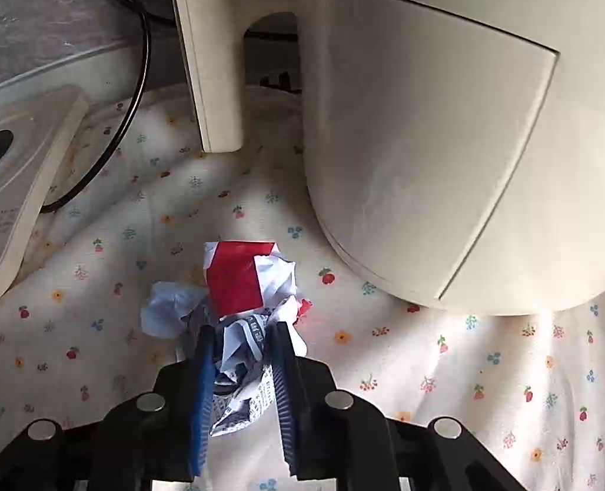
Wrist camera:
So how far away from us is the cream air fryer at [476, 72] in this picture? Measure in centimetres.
6.9 centimetres
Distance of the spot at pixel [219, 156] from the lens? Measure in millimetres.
223 millimetres
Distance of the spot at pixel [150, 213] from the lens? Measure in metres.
0.201 metres
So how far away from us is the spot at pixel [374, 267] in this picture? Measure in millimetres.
149 millimetres
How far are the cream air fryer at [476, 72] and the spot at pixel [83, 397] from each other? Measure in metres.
0.199 metres
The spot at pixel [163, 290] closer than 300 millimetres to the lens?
yep
